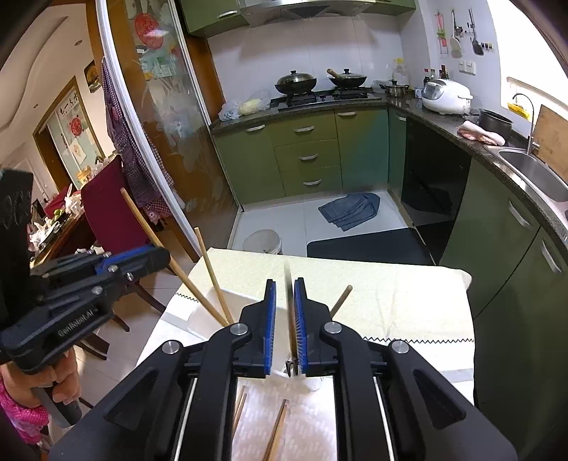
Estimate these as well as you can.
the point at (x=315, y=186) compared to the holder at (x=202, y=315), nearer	holder at (x=202, y=315)
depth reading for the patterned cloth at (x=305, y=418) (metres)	0.23
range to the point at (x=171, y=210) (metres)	0.96
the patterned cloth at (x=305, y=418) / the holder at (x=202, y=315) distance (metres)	0.21
